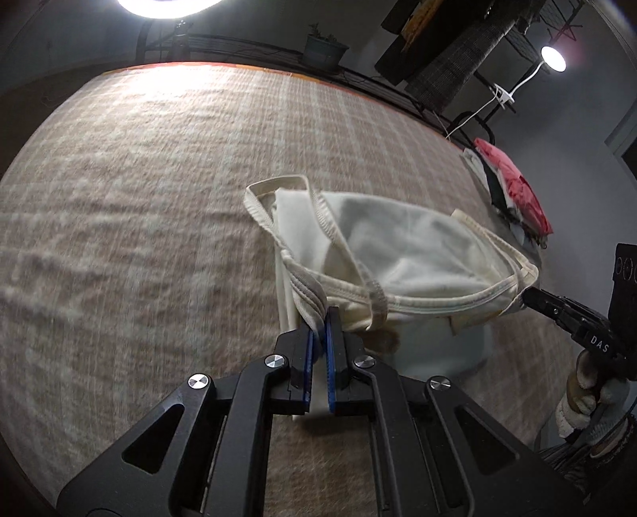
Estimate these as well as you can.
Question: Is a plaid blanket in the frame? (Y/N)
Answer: Y

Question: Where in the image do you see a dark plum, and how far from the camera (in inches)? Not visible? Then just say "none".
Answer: none

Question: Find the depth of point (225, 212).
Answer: 7.1 inches

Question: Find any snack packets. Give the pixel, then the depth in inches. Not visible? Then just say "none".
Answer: none

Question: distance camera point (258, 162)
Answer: 8.6 inches

